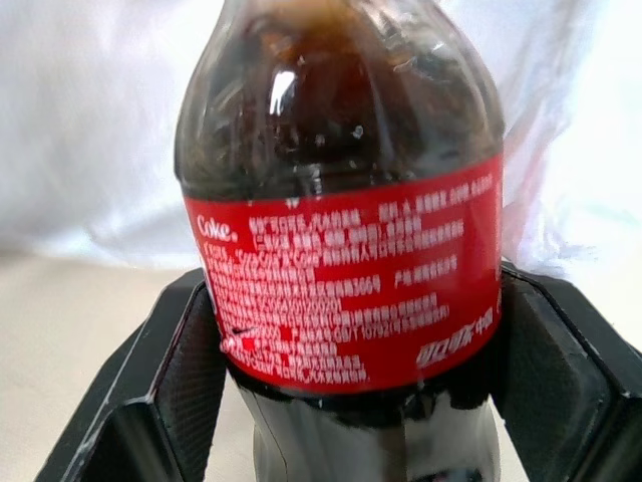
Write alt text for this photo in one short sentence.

A bottle of dark cola with a red label stands between two black gripper fingers.

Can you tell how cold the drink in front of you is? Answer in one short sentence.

No, I can't tell the drink's temperature from a photo.

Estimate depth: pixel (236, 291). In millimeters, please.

Looks like 62 mm.

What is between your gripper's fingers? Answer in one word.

Bottle

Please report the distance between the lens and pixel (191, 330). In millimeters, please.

Its depth is about 67 mm.

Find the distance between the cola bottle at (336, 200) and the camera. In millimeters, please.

53 mm, roughly.

